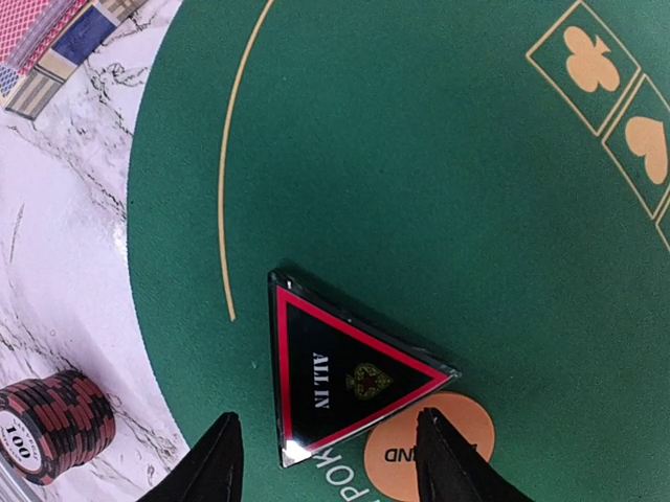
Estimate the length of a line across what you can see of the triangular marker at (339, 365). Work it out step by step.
Physical span ≈ 5.1 cm
Edge pixels: (274, 370), (437, 360)
Span in the image = √((437 − 274)² + (370 − 360)²) = 163 px
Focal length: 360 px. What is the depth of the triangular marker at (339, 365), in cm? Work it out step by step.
Depth = focal length × physical span ÷ span in the image = 360 × 5.1 ÷ 163 = 11.3 cm
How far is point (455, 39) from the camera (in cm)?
11.1
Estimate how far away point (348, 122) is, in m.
0.11
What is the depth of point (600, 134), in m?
0.11
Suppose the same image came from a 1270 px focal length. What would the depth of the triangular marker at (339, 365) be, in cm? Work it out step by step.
Depth = focal length × physical span ÷ span in the image = 1270 × 5.1 ÷ 163 = 39.7 cm
